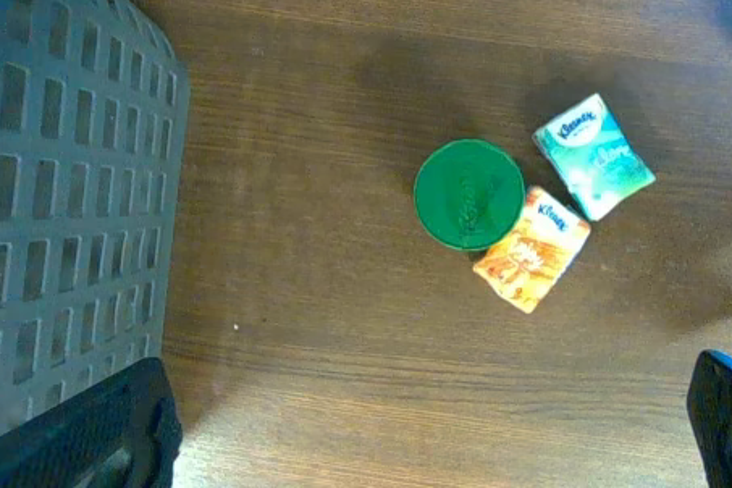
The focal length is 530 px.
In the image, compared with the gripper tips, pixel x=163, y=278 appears higher.
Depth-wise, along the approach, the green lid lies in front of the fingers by 8.3 inches.
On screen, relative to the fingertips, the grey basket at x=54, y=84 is higher.
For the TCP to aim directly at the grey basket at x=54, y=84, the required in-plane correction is 7.0 inches left and 0.5 inches up.
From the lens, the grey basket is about 9.5 inches away.
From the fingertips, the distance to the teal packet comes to 11.6 inches.
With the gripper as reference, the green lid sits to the right.
